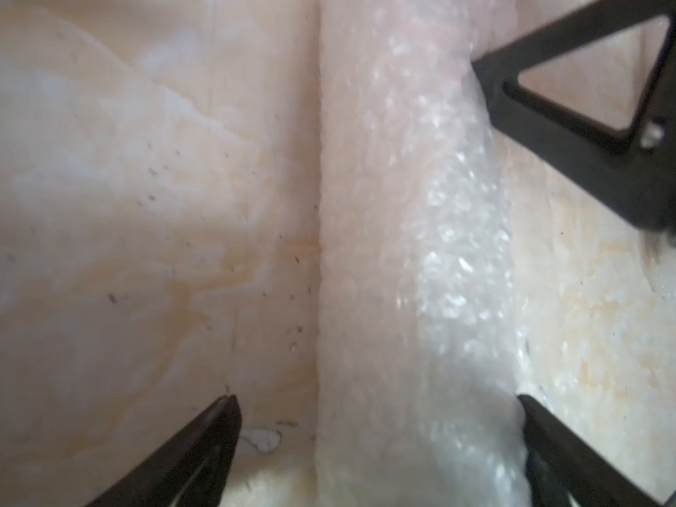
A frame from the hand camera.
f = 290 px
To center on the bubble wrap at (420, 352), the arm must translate right.
